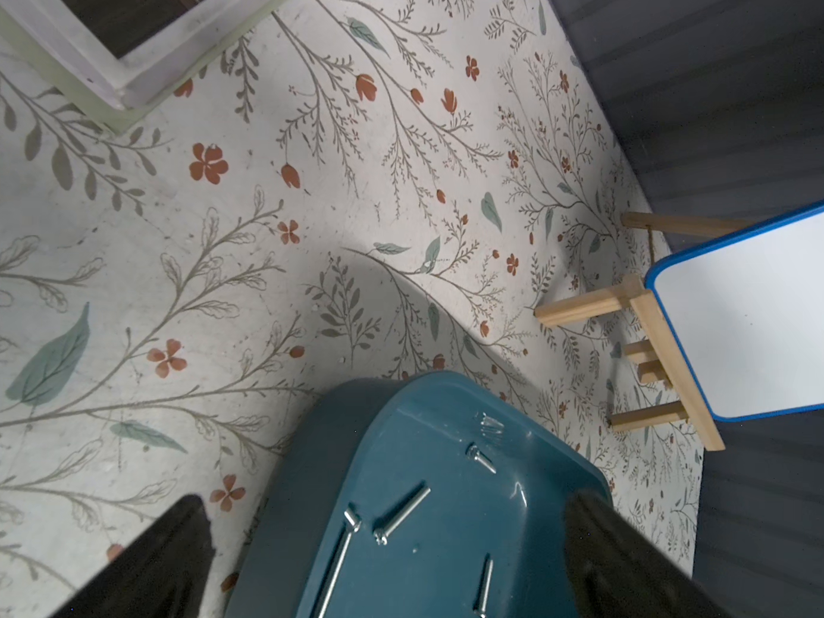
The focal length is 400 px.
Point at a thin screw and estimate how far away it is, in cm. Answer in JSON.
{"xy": [381, 533], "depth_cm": 21.9}
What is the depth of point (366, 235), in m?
0.227
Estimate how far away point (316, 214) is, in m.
0.207
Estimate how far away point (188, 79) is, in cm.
16.9
